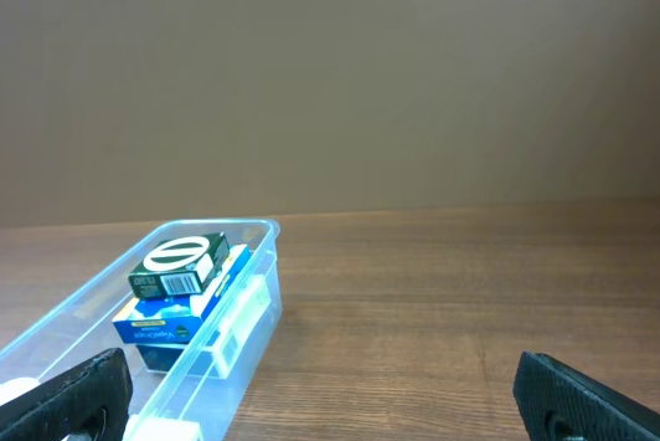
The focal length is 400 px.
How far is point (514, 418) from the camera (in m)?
0.284
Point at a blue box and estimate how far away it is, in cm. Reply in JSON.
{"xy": [165, 321], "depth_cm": 31.4}
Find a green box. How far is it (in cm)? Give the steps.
Location: (176, 271)
Opposite edges: (130, 272), (222, 261)
Size in pixels = sqrt((222 - 130)**2 + (272 - 261)**2) = 93 px
Physical size ~ 7.3 cm
Distance = focal length * physical size / size in pixels = 400 * 7.3 / 93 = 31.4 cm
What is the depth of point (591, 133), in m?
0.544
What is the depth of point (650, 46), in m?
0.488
